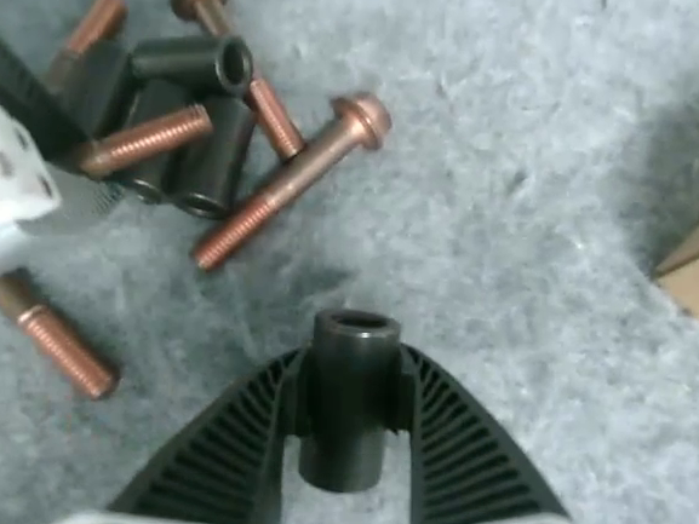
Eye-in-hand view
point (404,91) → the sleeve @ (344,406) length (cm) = 11.4
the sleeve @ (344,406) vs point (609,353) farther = point (609,353)
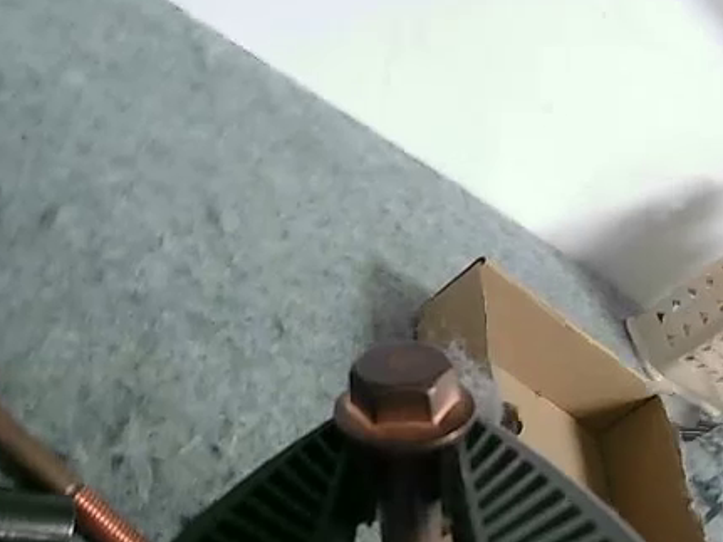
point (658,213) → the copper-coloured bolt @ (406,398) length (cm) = 57.6
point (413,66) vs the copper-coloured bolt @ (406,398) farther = point (413,66)
